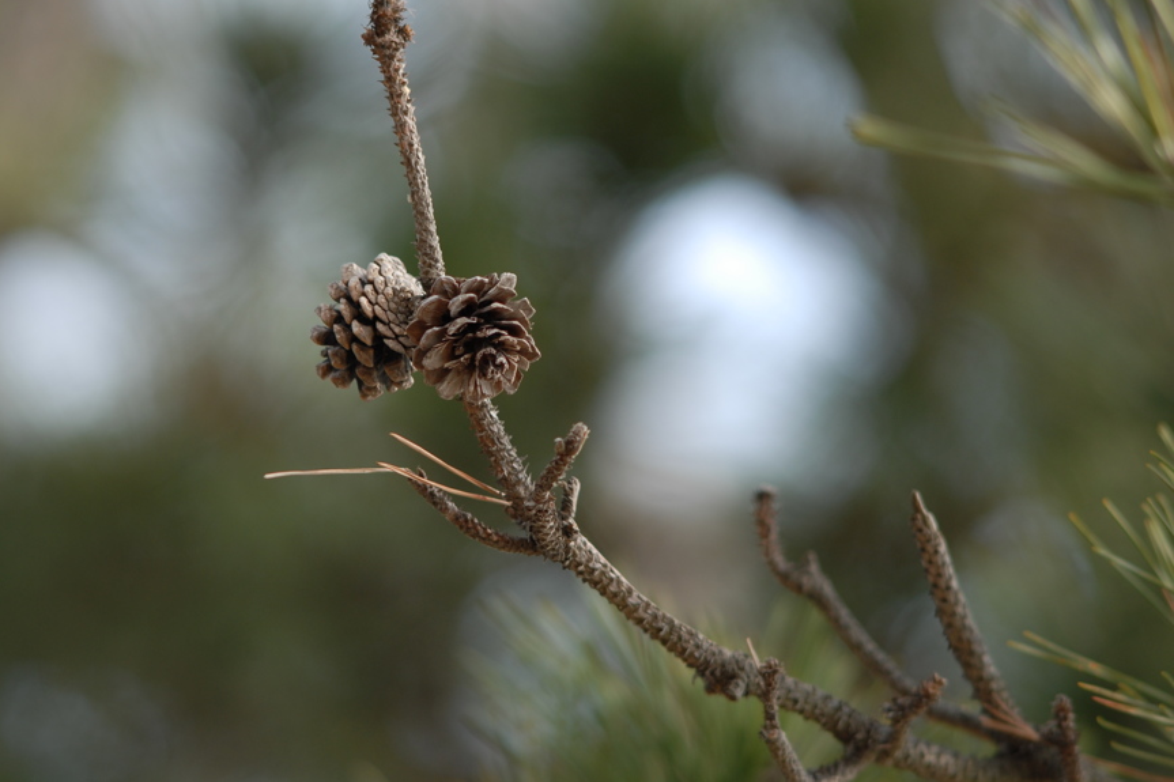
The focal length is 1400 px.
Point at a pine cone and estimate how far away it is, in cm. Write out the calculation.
Pixel: (369, 328)
Endpoints: (362, 397), (380, 255)
Size in pixels = √((380 − 362)² + (397 − 255)²) = 143 px
Actual size ≈ 4.3 cm
Depth = focal length × actual size / size in pixels = 1400 × 4.3 / 143 = 42.1 cm
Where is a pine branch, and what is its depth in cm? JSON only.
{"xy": [404, 124], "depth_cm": 38.7}
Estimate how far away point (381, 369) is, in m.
0.430
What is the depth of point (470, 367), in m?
0.384
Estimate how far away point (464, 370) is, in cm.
38.4
